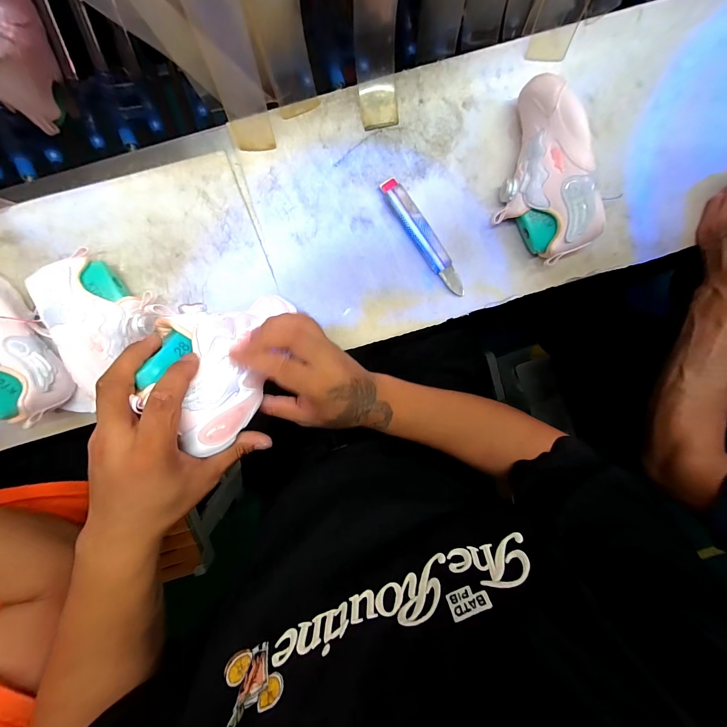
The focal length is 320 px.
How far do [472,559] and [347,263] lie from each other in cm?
33.8

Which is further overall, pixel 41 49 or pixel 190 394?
pixel 41 49

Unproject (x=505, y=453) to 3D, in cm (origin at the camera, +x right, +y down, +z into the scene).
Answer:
(15.4, 9.7, 34.3)

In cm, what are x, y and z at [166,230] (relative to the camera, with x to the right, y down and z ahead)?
(-24.0, -16.2, 38.7)

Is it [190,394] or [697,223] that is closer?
[190,394]

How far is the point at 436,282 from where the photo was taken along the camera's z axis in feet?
1.349

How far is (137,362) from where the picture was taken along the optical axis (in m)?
0.253

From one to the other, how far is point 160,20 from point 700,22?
584mm

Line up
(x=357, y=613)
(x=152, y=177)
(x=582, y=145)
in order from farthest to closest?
(x=152, y=177), (x=582, y=145), (x=357, y=613)

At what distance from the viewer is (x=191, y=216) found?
0.386m

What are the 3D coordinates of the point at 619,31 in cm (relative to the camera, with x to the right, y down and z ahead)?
(30.2, -39.1, 37.5)

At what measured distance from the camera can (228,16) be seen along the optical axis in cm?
25.9

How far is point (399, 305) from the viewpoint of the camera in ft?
1.356

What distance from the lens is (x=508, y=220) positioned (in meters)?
0.404

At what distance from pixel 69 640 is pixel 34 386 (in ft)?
0.820

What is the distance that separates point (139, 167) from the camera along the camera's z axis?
37.7cm

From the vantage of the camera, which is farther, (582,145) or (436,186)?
(436,186)

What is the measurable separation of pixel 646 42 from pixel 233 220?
539 mm

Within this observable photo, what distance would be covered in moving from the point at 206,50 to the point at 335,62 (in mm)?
199

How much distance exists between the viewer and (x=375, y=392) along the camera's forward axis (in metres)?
0.332

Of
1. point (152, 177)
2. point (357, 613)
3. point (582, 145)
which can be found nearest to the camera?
point (357, 613)

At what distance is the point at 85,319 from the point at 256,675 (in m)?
0.371

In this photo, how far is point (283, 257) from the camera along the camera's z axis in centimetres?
39.7
